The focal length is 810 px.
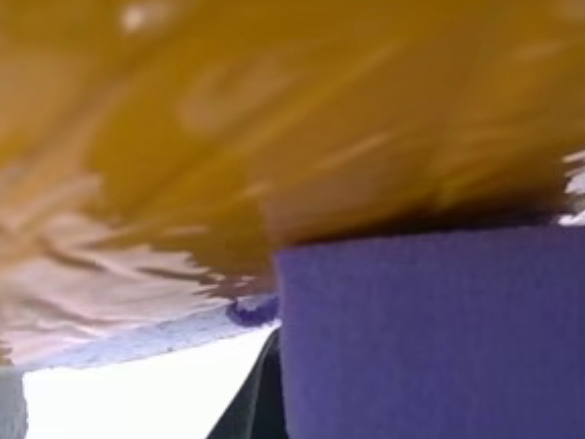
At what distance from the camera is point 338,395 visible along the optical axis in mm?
55

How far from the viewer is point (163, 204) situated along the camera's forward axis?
0.125 feet

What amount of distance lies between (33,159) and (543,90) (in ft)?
0.07

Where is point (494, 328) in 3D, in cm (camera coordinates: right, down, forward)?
(1.4, 0.7, 5.4)

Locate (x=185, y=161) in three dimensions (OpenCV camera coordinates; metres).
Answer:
(-0.004, -0.002, 0.033)

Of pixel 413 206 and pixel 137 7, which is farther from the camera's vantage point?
pixel 413 206

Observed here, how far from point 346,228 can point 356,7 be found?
0.101 ft

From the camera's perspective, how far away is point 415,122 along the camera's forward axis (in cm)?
3.4

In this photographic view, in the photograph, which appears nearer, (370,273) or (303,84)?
(303,84)

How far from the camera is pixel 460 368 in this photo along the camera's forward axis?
0.06m

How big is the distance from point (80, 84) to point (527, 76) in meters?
0.02

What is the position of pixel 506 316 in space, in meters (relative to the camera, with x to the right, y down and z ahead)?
(0.015, 0.007, 0.054)

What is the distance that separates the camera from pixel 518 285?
54 millimetres

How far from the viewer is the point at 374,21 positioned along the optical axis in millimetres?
25

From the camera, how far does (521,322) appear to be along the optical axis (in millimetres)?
54

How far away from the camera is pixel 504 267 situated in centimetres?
5.4

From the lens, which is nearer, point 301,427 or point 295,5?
point 295,5

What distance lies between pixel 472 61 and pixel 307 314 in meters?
0.03

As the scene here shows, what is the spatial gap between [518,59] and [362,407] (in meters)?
0.03

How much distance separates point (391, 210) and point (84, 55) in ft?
0.09

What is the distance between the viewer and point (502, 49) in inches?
1.12
